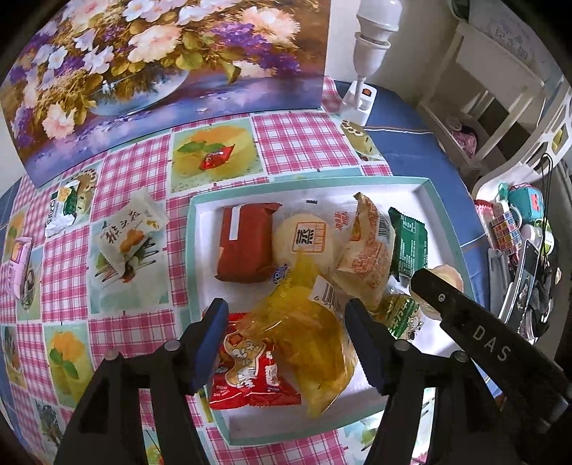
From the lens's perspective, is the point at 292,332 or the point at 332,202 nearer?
the point at 292,332

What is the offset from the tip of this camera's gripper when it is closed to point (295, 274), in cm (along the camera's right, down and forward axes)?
(0.7, -1.6, 1.1)

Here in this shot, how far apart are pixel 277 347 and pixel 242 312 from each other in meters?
0.064

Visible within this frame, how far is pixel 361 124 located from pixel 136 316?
0.407 meters

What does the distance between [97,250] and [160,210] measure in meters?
0.107

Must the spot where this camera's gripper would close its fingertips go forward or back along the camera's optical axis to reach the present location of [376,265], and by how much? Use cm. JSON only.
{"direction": "forward", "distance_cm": 2.7}

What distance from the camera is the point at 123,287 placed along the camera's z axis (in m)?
0.187

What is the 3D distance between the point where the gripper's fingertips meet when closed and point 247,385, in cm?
6.9

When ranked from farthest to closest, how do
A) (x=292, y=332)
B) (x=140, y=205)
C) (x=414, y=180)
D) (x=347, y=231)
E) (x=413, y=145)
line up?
(x=413, y=145) > (x=414, y=180) > (x=140, y=205) > (x=347, y=231) > (x=292, y=332)

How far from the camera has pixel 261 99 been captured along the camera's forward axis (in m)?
0.277

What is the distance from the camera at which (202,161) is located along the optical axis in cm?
25.0

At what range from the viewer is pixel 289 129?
283 mm

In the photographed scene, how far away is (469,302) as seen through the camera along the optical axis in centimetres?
6.7

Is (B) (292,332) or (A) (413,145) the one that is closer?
(B) (292,332)

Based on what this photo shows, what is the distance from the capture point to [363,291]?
16.0 centimetres

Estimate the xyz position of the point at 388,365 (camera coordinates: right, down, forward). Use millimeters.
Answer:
(35, 41, 61)

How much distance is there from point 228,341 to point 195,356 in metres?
0.089

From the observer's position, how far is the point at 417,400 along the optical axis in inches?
1.67

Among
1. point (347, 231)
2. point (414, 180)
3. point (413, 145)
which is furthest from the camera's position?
point (413, 145)

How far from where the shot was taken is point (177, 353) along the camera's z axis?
0.218ft

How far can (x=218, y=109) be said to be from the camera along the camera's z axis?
273mm

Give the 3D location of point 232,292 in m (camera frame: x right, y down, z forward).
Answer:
(-0.049, 0.044, 0.195)

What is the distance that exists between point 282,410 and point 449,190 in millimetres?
386

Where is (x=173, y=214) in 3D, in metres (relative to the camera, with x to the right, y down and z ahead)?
(-0.125, -0.034, 0.222)

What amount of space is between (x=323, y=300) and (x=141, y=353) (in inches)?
7.36

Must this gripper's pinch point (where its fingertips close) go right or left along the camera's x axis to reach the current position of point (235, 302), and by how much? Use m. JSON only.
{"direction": "left", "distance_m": 0.045}
